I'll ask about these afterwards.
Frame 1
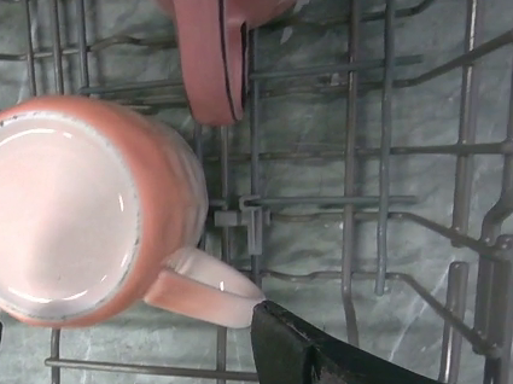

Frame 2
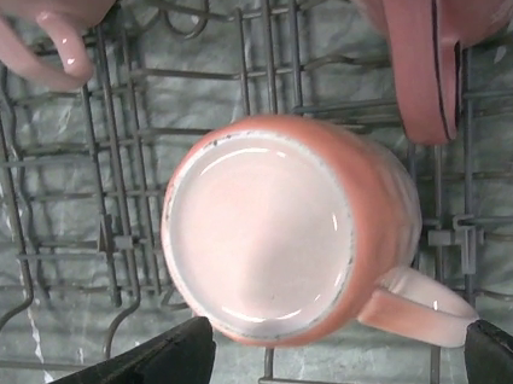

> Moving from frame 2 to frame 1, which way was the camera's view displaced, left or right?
right
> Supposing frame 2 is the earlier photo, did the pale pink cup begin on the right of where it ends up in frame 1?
yes
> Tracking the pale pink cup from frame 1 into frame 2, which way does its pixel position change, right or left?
right
